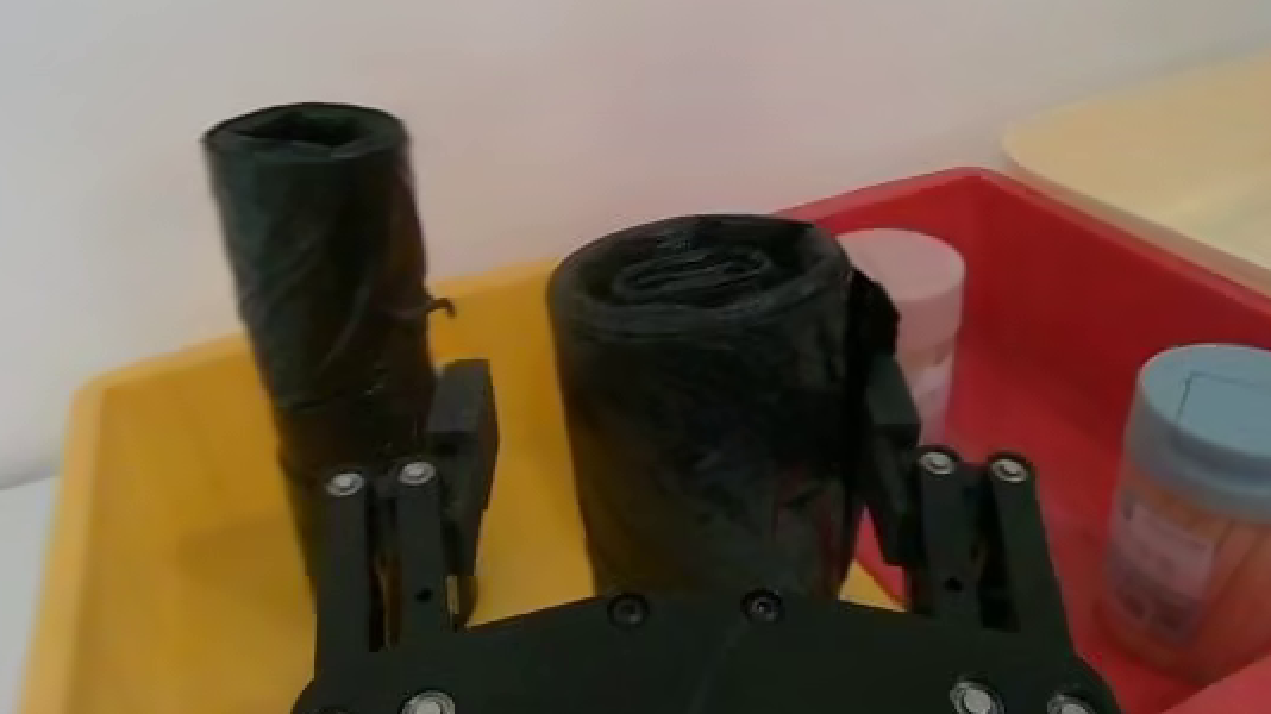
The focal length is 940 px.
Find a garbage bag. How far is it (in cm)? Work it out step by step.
Position in the image: (315, 196)
Edges: (253, 351), (427, 312)
Size in pixels = √((427 − 253)² + (351 − 312)²) = 178 px
True size ≈ 4.4 cm
Distance from the camera = focal length × true size / size in pixels = 940 × 4.4 / 178 = 23.2 cm
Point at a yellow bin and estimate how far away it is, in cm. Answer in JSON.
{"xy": [172, 648], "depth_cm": 28.5}
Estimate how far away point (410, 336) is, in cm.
24.5
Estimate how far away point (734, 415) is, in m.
0.152
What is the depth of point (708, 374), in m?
0.149
